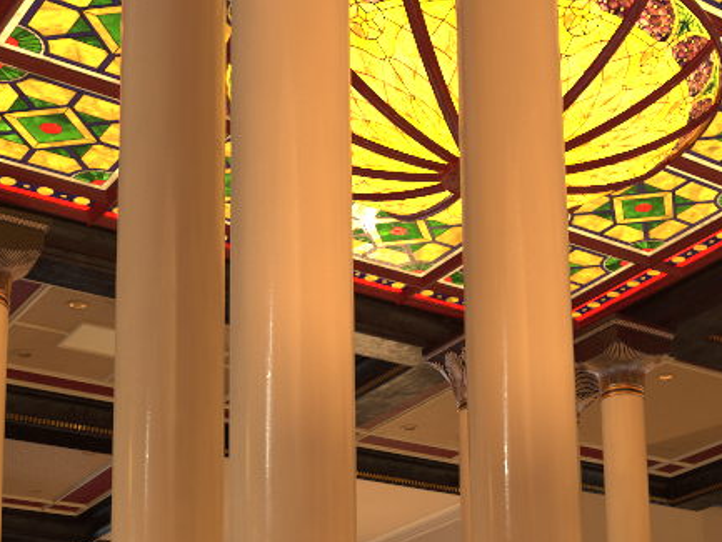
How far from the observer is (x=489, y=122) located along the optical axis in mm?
4957

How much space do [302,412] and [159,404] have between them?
0.89 metres

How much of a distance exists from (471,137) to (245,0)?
2.75ft

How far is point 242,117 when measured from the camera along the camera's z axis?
14.7 ft

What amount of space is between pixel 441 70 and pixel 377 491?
9827 mm

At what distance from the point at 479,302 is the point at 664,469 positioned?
12.2 metres

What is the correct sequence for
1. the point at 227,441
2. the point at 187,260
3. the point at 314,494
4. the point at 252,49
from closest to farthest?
the point at 314,494, the point at 252,49, the point at 187,260, the point at 227,441

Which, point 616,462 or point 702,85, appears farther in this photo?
point 616,462

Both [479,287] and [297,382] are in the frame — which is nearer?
[297,382]

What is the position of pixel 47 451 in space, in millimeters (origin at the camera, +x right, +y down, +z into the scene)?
(-3179, 1868, 15521)

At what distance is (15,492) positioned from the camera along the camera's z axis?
16.9 metres

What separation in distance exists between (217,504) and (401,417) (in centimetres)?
984

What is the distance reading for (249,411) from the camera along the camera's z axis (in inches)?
161

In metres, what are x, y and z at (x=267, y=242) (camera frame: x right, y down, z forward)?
(-0.26, -0.07, 4.28)

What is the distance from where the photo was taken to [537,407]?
14.8 ft

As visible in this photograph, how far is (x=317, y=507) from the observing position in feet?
13.0

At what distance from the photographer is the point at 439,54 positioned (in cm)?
819

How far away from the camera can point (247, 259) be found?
4.29 meters

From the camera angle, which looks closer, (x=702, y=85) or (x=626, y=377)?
(x=702, y=85)

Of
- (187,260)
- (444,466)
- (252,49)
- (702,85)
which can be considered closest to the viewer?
(252,49)

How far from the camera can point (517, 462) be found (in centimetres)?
445

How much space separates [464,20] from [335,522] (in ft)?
6.45

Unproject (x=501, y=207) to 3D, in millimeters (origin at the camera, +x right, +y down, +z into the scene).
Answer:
(443, -201, 4816)
